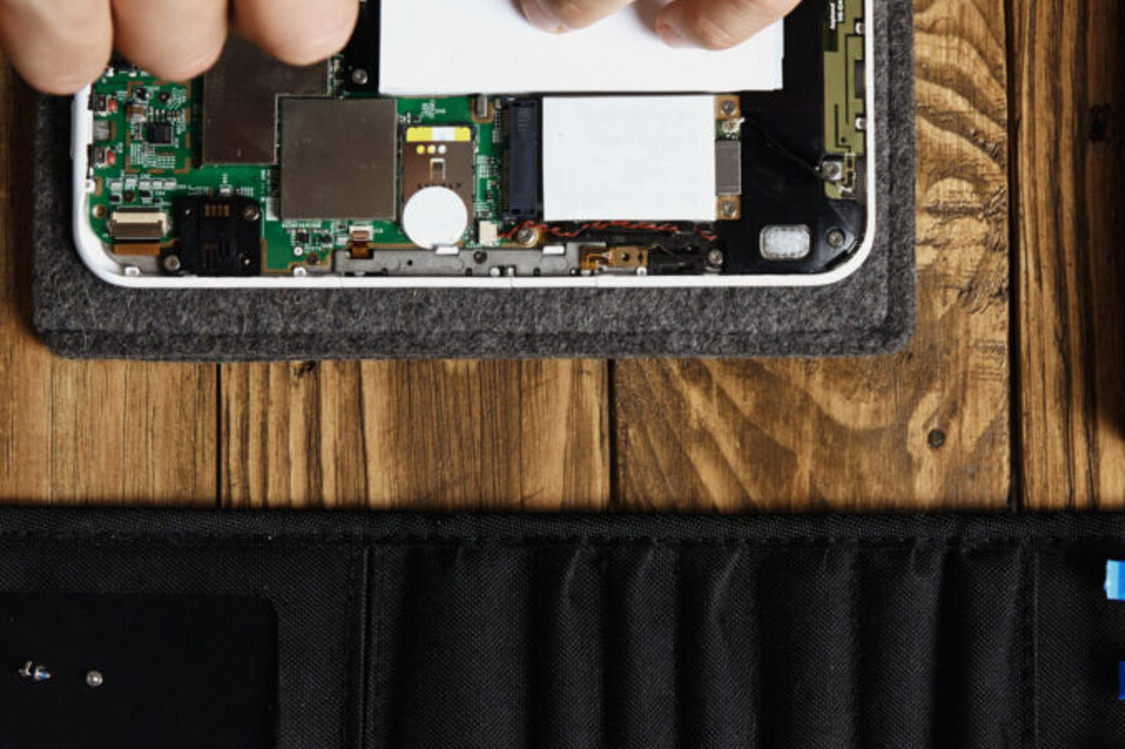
(1) distance from the wooden plank at [417, 434] to the disassembled tablet at [476, 153]?
A. 7 centimeters
B. 15 centimeters
Solution: A
(2) Depth reading at the gray felt mat?
A. 80 centimeters
B. 52 centimeters
Solution: B
